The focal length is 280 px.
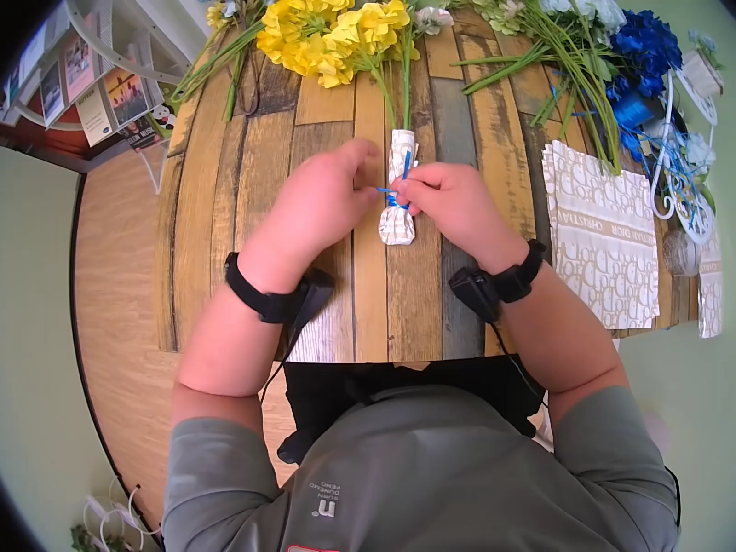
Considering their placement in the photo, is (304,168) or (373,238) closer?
(304,168)

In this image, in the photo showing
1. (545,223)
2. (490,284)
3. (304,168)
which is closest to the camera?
(304,168)

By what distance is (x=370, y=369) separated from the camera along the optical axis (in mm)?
479

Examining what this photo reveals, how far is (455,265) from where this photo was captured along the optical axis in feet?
1.13

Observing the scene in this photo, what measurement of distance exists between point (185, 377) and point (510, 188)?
480 millimetres

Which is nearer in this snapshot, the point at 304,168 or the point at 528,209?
the point at 304,168

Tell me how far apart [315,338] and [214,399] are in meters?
0.15

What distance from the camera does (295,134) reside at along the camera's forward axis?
36.0 centimetres

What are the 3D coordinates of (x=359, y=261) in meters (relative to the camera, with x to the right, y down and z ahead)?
(-0.010, -0.018, 0.350)

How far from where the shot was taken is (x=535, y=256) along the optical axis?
0.859 feet

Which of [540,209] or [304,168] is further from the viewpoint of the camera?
[540,209]

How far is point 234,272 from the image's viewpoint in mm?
270

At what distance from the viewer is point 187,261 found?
0.36 metres

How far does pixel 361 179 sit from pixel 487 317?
8.76 inches

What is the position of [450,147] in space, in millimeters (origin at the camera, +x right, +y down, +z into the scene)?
(110, -177, 348)

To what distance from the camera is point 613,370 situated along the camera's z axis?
236 millimetres

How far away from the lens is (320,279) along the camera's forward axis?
0.30 m

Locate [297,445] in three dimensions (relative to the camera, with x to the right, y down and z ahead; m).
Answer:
(-0.147, 0.331, 0.477)

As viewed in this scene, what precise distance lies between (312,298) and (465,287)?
0.540 feet

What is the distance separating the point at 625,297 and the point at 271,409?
1285 millimetres

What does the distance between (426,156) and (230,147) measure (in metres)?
0.29

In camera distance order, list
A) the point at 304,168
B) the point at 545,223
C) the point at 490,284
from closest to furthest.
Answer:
the point at 304,168 → the point at 490,284 → the point at 545,223

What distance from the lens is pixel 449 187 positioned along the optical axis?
26.3 centimetres
